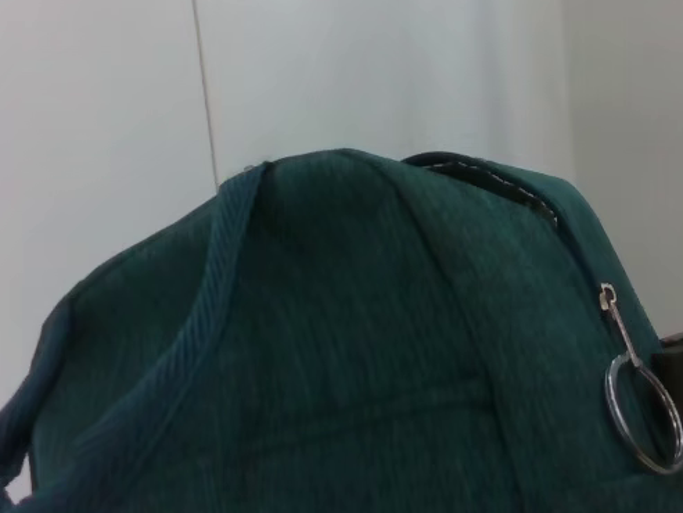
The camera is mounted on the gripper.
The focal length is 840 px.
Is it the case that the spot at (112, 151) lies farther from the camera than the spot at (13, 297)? yes
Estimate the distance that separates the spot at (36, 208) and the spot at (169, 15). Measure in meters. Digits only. 0.190
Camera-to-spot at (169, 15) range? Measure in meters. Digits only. 0.610
